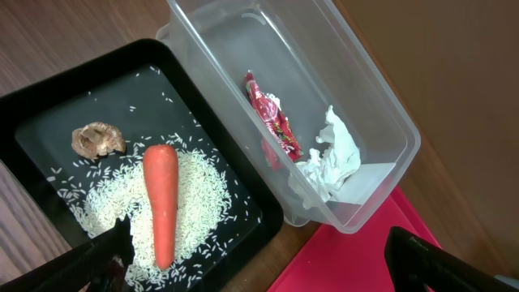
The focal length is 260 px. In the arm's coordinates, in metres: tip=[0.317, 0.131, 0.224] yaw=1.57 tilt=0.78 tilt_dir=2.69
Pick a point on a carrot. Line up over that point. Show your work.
Carrot: at (160, 202)
Where the gripper would land: (179, 217)
Error right in the image: about -0.023 m
Error up in the image: about 0.016 m
Image right, in the arm's axes = (cos(yaw), sin(yaw)) = (cos(1.57), sin(1.57)) = (0.001, 1.000)
Image up, in the arm's axes = (-sin(yaw), cos(yaw)) = (-1.000, 0.001)
Move = error right * image right + error up * image up = -0.023 * (0.001, 1.000) + 0.016 * (-1.000, 0.001) = (-0.016, -0.023) m
Goal = tip + move = (0.317, 0.131) + (-0.016, -0.023) = (0.301, 0.108) m
Distance to move = sqrt((-0.016)^2 + (-0.023)^2) = 0.028 m
Lined up to begin with (within 0.02 m)? 0.028 >= 0.02, so no
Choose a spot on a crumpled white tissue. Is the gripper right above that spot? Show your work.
Crumpled white tissue: at (332, 154)
Where the gripper would land: (179, 217)
Error right in the image: about 0.179 m
Error up in the image: about 0.080 m
Image right, in the arm's axes = (cos(yaw), sin(yaw)) = (cos(1.57), sin(1.57)) = (0.001, 1.000)
Image up, in the arm's axes = (-sin(yaw), cos(yaw)) = (-1.000, 0.001)
Move = error right * image right + error up * image up = 0.179 * (0.001, 1.000) + 0.080 * (-1.000, 0.001) = (-0.080, 0.179) m
Goal = tip + move = (0.317, 0.131) + (-0.080, 0.179) = (0.237, 0.310) m
Distance to move = sqrt((-0.080)^2 + 0.179^2) = 0.196 m
Lined up (within 0.02 m)? 0.196 >= 0.02, so no
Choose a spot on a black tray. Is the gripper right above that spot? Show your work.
Black tray: at (242, 175)
Where the gripper would land: (179, 217)
Error right in the image: about 0.073 m
Error up in the image: about 0.052 m
Image right, in the arm's axes = (cos(yaw), sin(yaw)) = (cos(1.57), sin(1.57)) = (0.001, 1.000)
Image up, in the arm's axes = (-sin(yaw), cos(yaw)) = (-1.000, 0.001)
Move = error right * image right + error up * image up = 0.073 * (0.001, 1.000) + 0.052 * (-1.000, 0.001) = (-0.052, 0.073) m
Goal = tip + move = (0.317, 0.131) + (-0.052, 0.073) = (0.265, 0.204) m
Distance to move = sqrt((-0.052)^2 + 0.073^2) = 0.090 m
Lined up (within 0.02 m)? 0.090 >= 0.02, so no
